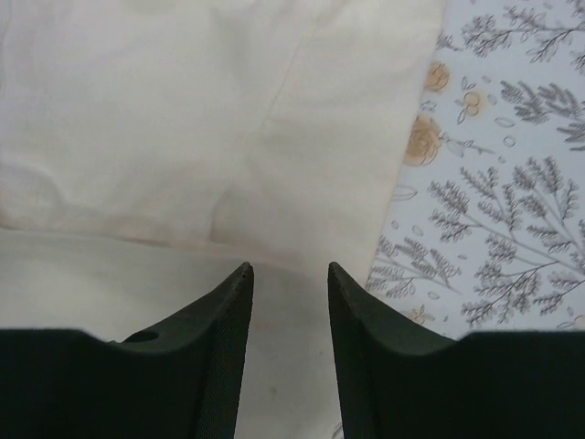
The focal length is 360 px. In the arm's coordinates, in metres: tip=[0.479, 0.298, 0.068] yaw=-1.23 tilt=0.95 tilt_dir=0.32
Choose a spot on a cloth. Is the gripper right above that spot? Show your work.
Cloth: pixel (236, 125)
Going straight down, the gripper lands at: (288, 265)
Offset right in the image ~ -0.029 m
Offset up in the image ~ 0.077 m
Image right, in the arm's axes = (cos(yaw), sin(yaw)) = (cos(-1.23), sin(-1.23)) = (0.334, -0.942)
Image up, in the arm's axes = (-sin(yaw), cos(yaw)) = (0.942, 0.334)
Move = offset right * image right + offset up * image up = -0.029 * (0.334, -0.942) + 0.077 * (0.942, 0.334) = (0.063, 0.053) m
Target = tip + move = (0.479, 0.298) + (0.063, 0.053) = (0.542, 0.351) m
Distance to move = sqrt(0.063**2 + 0.053**2) = 0.082 m
Lined up (within 0.02 m)? 0.082 >= 0.02, so no
